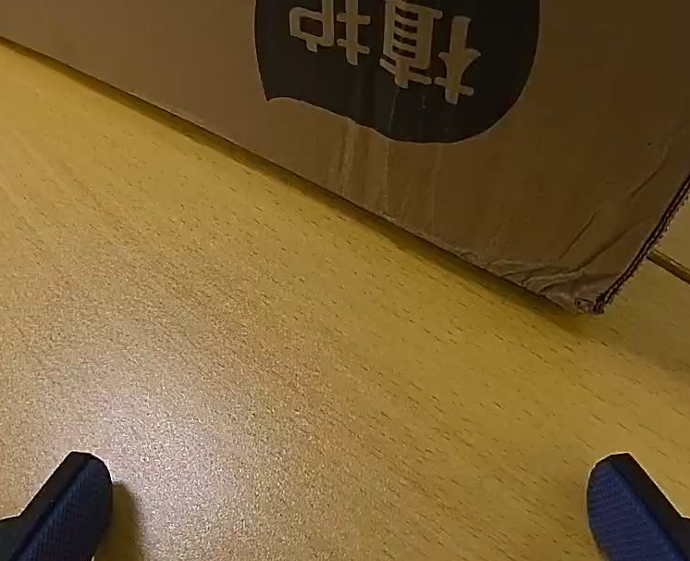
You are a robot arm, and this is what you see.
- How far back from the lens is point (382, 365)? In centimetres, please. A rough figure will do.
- I'd say 14 centimetres.
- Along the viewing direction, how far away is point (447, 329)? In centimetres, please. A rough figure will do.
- Close to 15 centimetres.
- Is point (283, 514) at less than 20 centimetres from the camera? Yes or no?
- yes
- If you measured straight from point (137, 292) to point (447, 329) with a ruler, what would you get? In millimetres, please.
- Roughly 87 millimetres in a straight line.
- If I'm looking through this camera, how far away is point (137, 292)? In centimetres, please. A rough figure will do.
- It's about 15 centimetres away.
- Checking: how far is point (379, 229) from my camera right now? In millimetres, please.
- It's about 169 millimetres away.
